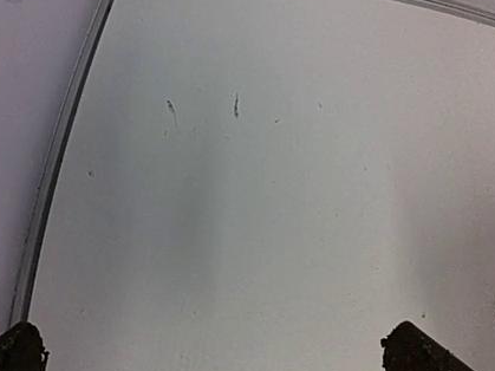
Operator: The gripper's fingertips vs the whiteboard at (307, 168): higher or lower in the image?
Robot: lower
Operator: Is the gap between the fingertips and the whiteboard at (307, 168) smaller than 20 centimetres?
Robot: no
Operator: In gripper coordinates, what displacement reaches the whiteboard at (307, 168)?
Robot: right by 8.1 centimetres, down by 8.8 centimetres, forward by 25.4 centimetres
